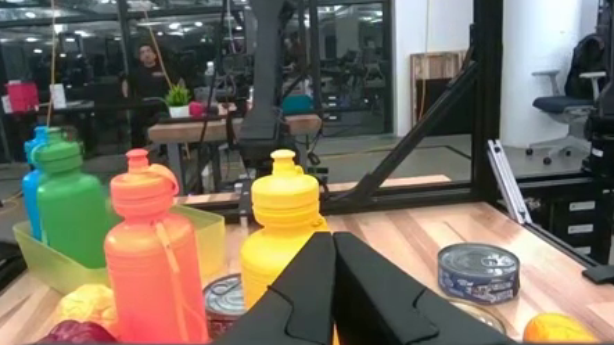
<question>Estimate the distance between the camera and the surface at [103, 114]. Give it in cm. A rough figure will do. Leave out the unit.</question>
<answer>398</answer>
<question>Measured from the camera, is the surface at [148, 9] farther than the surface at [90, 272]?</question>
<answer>Yes</answer>
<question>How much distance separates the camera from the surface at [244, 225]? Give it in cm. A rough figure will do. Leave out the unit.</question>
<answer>74</answer>
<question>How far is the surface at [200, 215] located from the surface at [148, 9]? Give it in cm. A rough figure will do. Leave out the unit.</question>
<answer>405</answer>
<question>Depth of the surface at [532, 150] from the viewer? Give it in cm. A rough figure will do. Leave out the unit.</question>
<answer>385</answer>
